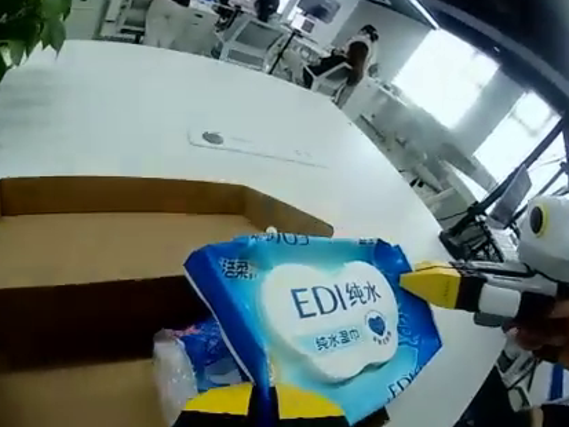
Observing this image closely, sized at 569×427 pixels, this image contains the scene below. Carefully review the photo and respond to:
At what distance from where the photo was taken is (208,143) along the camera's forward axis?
487 millimetres

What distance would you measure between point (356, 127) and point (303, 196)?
68.6 cm

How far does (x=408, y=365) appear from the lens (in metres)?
0.165

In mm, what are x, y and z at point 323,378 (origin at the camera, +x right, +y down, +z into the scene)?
(20, 77, 121)

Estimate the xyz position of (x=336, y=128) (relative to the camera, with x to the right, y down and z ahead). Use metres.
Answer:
(0.173, -0.280, 0.919)

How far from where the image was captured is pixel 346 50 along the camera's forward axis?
2.475 metres

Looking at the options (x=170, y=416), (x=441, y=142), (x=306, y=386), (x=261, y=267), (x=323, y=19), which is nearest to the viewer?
(x=306, y=386)

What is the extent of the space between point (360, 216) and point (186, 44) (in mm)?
2697

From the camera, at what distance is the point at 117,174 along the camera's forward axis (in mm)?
338

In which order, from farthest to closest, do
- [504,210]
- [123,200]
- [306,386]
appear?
[504,210]
[123,200]
[306,386]

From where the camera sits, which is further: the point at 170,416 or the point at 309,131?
the point at 309,131

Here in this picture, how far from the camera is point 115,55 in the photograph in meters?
0.615

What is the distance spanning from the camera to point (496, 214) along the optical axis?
821 mm

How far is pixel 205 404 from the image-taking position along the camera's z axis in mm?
79

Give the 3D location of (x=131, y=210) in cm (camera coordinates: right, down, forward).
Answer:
(-16.5, -0.8, 28.6)

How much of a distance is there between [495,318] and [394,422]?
8.15 inches

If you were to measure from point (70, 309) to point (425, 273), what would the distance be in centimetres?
25.2

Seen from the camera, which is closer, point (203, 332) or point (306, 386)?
point (306, 386)

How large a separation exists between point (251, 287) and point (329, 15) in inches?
153.80

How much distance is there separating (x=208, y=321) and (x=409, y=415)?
29.6 cm

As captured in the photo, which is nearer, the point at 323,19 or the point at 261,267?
the point at 261,267

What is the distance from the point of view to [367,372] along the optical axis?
145 millimetres

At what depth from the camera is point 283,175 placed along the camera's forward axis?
20.77 inches
